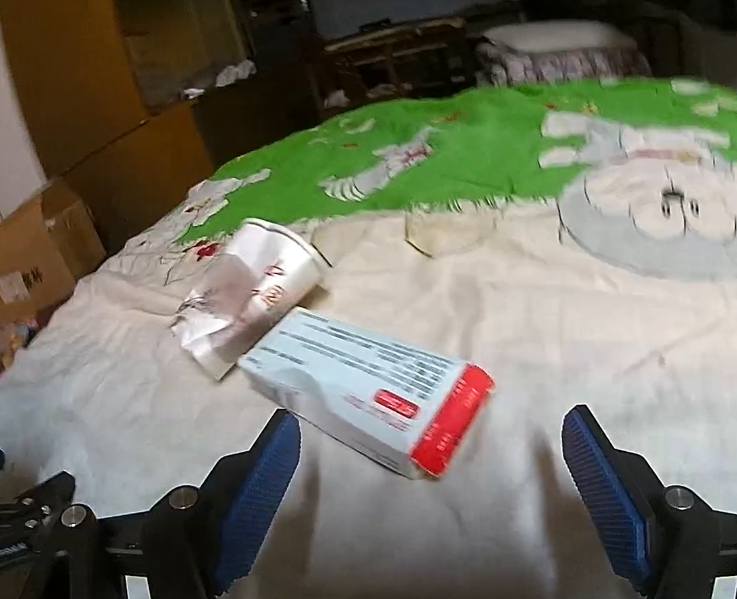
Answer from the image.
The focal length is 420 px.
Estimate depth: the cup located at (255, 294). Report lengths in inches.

8.5 inches

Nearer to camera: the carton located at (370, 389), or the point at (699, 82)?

the carton located at (370, 389)

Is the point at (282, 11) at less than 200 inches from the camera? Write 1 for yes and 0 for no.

1

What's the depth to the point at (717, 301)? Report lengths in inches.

6.0 inches

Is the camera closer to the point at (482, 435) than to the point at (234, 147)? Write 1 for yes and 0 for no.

1

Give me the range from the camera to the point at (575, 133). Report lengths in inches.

14.3 inches

